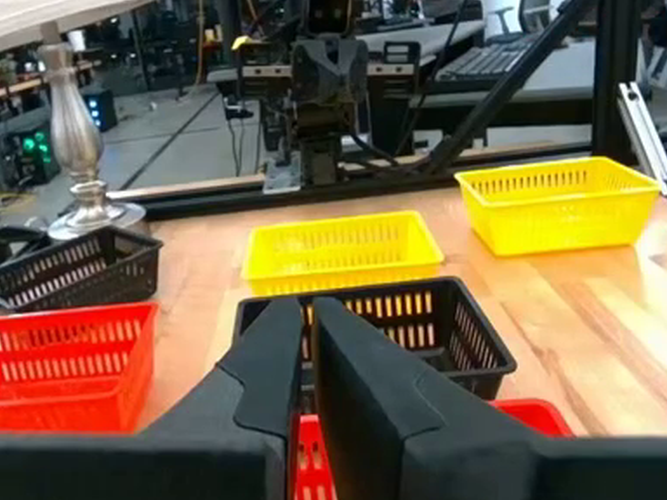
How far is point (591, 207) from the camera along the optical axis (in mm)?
531

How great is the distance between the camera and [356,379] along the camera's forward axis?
0.249ft

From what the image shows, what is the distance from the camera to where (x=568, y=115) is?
95.0cm

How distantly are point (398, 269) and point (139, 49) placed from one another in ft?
16.70

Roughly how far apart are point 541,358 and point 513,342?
2.4cm

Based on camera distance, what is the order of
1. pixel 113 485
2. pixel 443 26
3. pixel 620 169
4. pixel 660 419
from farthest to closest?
pixel 443 26 → pixel 620 169 → pixel 660 419 → pixel 113 485

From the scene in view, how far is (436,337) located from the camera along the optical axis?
0.41m

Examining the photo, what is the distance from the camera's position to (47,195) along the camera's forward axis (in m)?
4.11

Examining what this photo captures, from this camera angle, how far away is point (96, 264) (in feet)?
1.88

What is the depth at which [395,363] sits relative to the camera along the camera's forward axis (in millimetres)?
79

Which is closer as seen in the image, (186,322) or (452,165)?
(186,322)

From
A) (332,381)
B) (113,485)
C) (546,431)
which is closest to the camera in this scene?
(113,485)

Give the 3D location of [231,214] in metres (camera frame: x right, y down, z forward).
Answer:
(-0.139, -0.048, 0.751)

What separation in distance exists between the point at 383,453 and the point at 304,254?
46.4cm

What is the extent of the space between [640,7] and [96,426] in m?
0.73

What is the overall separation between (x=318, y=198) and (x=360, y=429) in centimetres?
68.7

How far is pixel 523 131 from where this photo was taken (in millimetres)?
1002

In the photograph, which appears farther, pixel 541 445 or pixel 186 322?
pixel 186 322

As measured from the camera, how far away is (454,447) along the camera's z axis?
5.8 centimetres

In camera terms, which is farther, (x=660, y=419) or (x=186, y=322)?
(x=186, y=322)

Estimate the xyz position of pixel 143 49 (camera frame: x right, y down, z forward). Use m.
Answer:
(-1.723, -1.824, 4.855)

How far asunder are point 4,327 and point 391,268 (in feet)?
0.97

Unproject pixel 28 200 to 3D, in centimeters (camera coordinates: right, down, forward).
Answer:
(-236.4, -38.2, 406.4)
